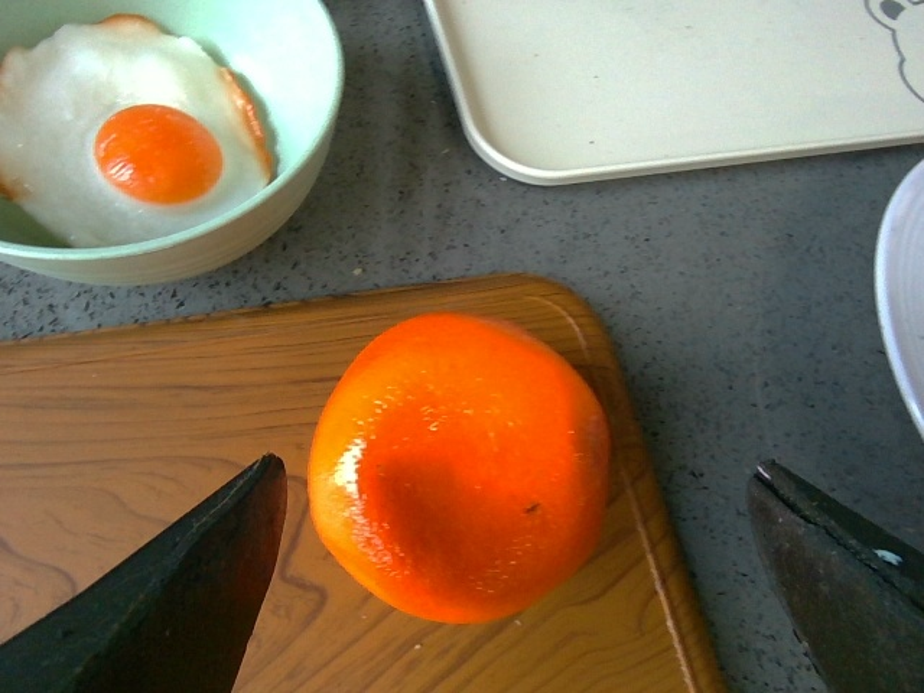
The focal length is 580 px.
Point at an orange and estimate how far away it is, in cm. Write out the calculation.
Location: (459, 458)
Edge pixels: (431, 618), (487, 320)
Apparent size = √((487 − 431)² + (618 − 320)²) = 303 px
True size ≈ 6.6 cm
Distance = focal length × true size ÷ apparent size = 580 × 6.6 ÷ 303 = 12.6 cm
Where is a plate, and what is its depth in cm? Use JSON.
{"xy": [900, 249], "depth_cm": 21.2}
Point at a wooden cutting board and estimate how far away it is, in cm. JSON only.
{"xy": [126, 422], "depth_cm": 16.6}
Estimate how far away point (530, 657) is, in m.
0.160
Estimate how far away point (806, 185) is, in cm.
26.3
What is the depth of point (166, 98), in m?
0.197
